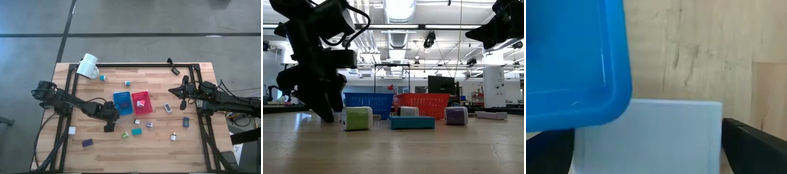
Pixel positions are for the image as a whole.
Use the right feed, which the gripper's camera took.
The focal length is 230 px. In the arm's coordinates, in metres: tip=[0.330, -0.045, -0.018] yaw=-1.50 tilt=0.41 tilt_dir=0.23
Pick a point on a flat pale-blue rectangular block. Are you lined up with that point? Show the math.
Flat pale-blue rectangular block: at (646, 142)
Where the gripper would land: (650, 127)
Gap right in the image ≈ -0.002 m
Gap up in the image ≈ -0.005 m
Image right, in the arm's axes = (cos(yaw), sin(yaw)) = (cos(-1.50), sin(-1.50)) = (0.071, -0.997)
Image up, in the arm's axes = (-sin(yaw), cos(yaw)) = (0.997, 0.071)
Move = gap right · image right + gap up · image up = -0.002 · (0.071, -0.997) + (-0.005) · (0.997, 0.071) = (-0.005, 0.002) m
New position = tip + move = (0.330, -0.045) + (-0.005, 0.002) = (0.325, -0.043) m
Distance to move = √((-0.005)² + 0.002²) = 0.005 m
Lined up (within 0.02 m)? 0.005 < 0.02, so yes
